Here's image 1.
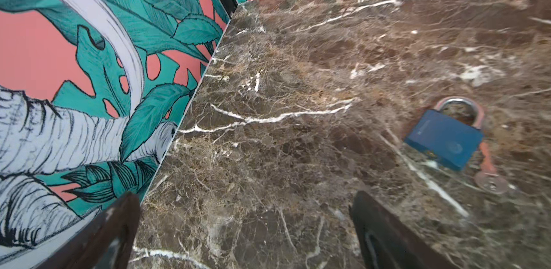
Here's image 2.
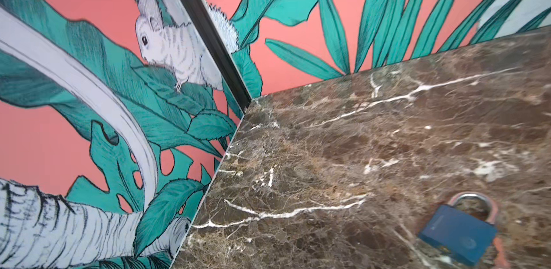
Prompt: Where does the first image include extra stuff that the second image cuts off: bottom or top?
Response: bottom

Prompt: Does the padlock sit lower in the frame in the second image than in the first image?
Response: yes

